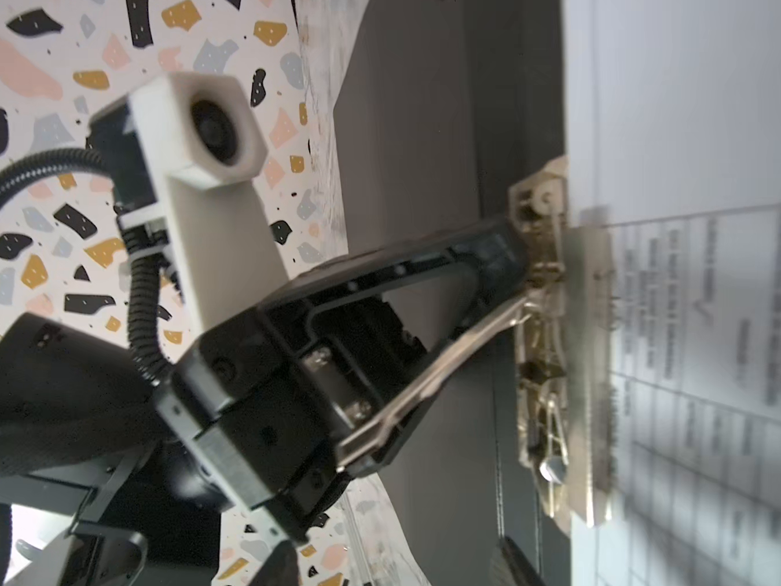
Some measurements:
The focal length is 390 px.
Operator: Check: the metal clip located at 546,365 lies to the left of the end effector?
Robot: no
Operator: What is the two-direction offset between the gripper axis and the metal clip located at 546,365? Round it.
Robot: right: 0.04 m; up: 0.03 m
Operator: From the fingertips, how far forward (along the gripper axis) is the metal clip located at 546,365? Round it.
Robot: 0.03 m
